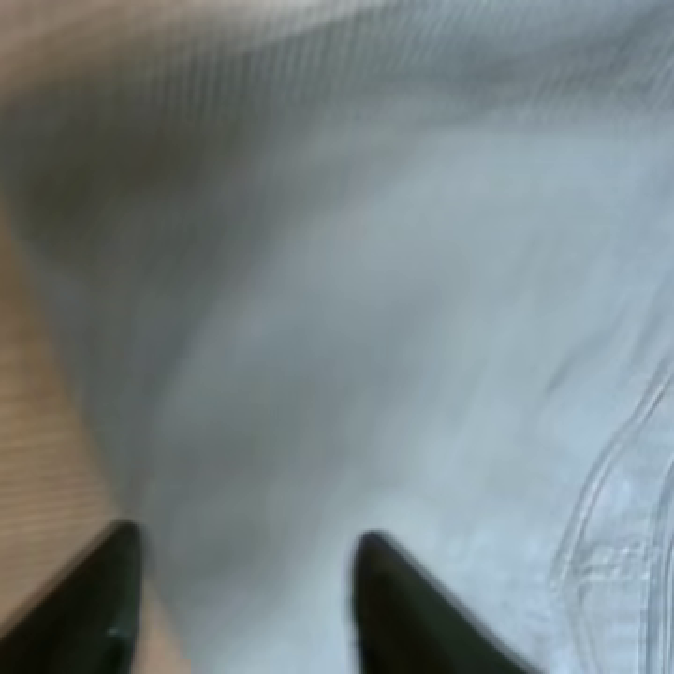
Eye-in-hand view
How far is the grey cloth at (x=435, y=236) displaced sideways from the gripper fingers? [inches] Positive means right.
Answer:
2.0
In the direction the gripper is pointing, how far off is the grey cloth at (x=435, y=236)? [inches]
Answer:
3.5
